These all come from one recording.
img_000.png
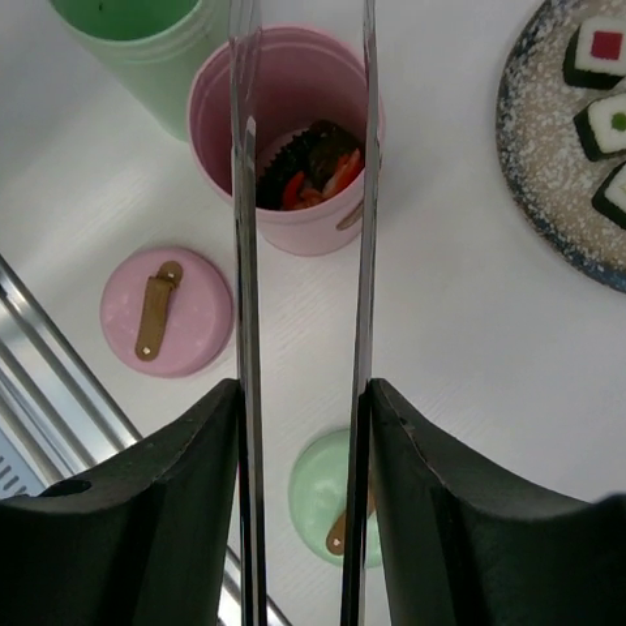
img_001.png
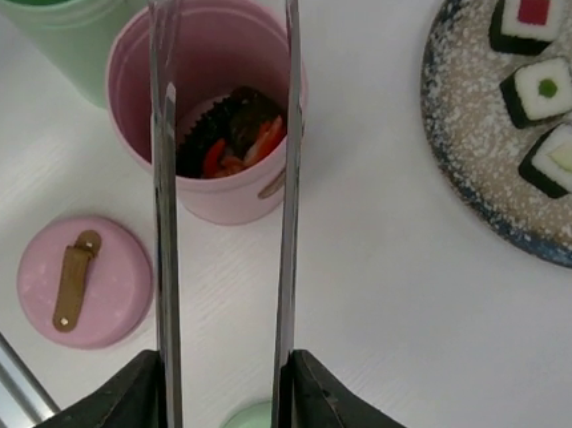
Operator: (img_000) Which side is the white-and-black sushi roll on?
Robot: Right
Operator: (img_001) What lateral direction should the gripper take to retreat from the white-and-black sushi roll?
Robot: Left
